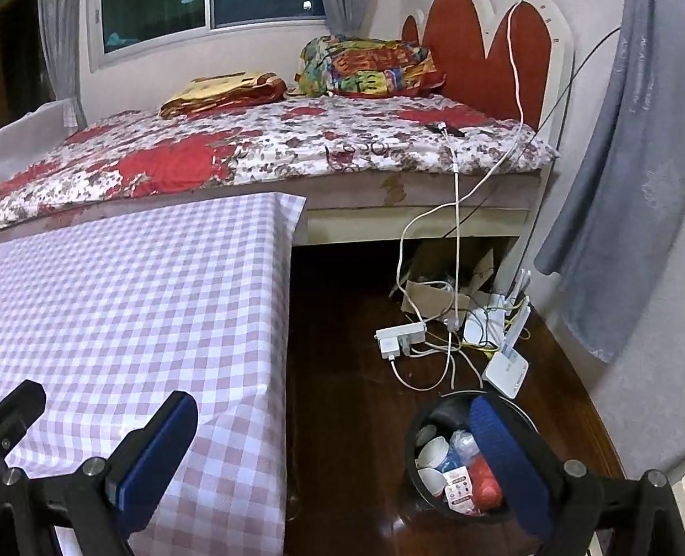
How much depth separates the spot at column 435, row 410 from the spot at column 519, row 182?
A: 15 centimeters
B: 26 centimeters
B

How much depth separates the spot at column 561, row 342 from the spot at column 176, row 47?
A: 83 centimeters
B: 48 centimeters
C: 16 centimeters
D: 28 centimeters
A

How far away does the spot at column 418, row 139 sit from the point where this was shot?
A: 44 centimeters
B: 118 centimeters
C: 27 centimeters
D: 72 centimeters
D

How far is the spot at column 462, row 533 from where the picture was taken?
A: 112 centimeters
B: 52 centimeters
B

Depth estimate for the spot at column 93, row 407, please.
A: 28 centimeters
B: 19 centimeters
A

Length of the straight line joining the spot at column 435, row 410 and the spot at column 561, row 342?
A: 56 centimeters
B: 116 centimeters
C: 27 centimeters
A

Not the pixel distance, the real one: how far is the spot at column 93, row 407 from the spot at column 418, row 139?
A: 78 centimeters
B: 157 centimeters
A

